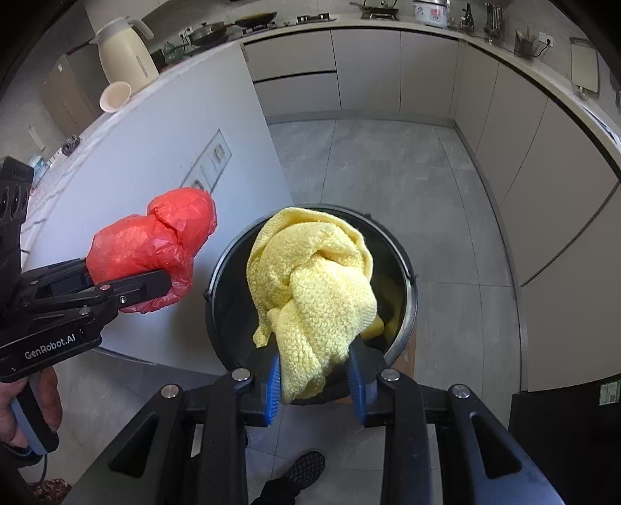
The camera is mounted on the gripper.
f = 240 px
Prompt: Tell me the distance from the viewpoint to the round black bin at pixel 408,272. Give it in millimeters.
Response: About 240 mm

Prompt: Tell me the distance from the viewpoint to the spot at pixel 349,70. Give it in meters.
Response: About 1.165 m

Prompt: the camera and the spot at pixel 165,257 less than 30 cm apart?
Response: Yes

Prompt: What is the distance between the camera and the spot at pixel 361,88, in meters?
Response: About 1.280 m

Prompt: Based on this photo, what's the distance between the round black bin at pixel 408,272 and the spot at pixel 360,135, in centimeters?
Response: About 150.2 cm

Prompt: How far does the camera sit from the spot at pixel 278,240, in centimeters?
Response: About 10.8 cm

